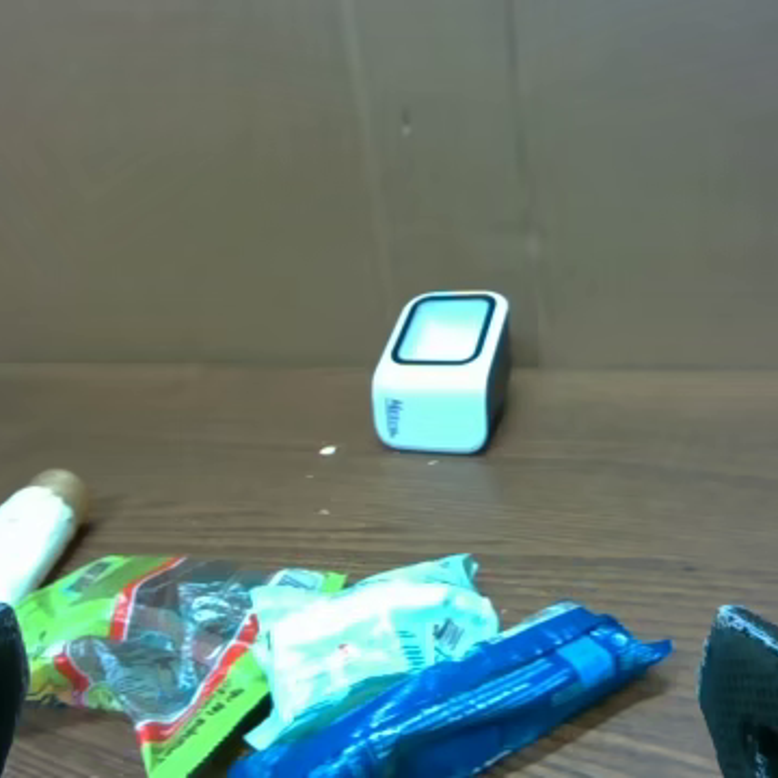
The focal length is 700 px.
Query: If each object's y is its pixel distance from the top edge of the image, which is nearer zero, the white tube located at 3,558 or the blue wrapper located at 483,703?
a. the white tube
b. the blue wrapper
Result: a
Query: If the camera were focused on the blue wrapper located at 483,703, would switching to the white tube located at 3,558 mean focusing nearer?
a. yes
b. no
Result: b
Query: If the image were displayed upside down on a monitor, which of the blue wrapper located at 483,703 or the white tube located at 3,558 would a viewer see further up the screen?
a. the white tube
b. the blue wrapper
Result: b
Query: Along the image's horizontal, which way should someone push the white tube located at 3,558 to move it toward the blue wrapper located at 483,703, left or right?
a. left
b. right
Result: b
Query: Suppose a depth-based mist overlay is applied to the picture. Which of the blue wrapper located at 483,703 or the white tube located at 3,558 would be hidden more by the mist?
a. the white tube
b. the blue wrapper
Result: a
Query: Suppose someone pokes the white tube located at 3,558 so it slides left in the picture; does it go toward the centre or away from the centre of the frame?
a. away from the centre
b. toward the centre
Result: a
